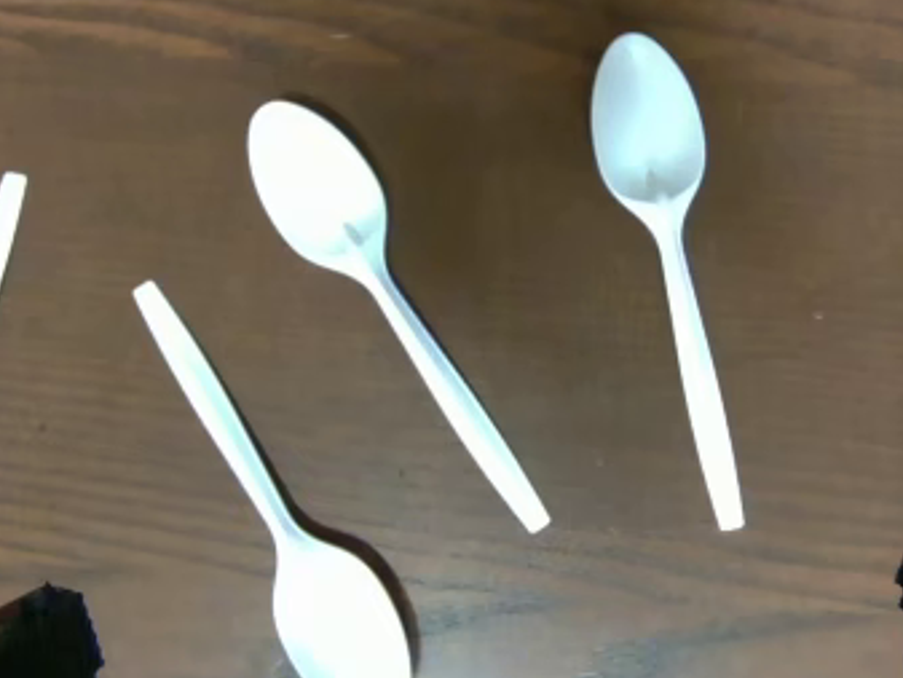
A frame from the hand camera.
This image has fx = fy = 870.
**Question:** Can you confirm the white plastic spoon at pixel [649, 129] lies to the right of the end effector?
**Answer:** yes

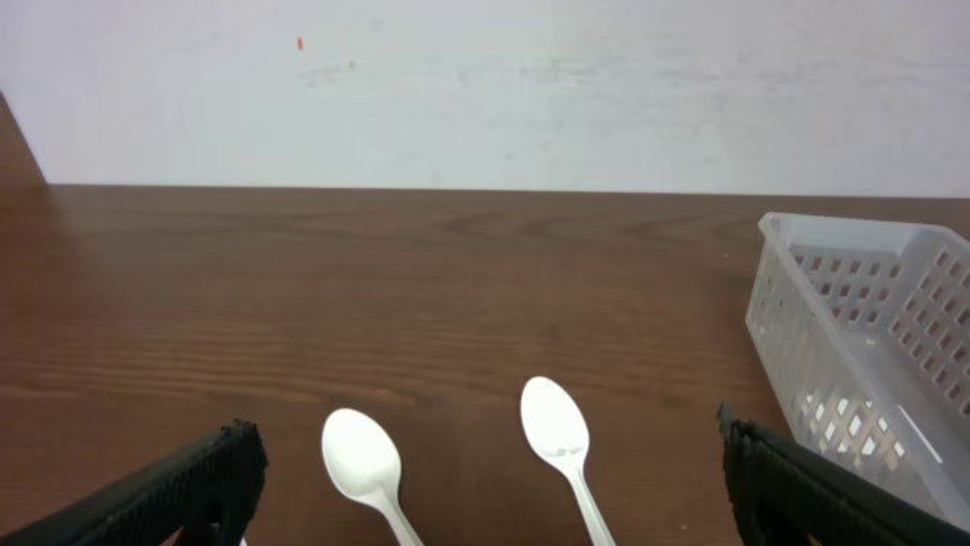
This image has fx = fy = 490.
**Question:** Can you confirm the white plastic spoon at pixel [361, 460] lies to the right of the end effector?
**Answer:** no

